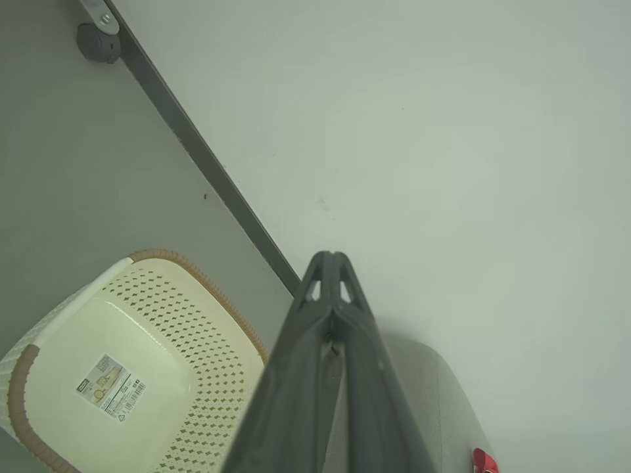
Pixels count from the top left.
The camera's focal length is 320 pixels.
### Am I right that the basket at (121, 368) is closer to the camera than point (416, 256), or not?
Yes.

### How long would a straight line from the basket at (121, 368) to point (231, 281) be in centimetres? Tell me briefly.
~26.8 centimeters

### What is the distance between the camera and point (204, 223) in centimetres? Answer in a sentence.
It's 65.2 centimeters away.

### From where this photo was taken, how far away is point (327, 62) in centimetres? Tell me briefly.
Estimated at 50.9 centimeters.

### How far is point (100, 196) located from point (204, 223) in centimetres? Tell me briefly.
Approximately 19.9 centimeters.

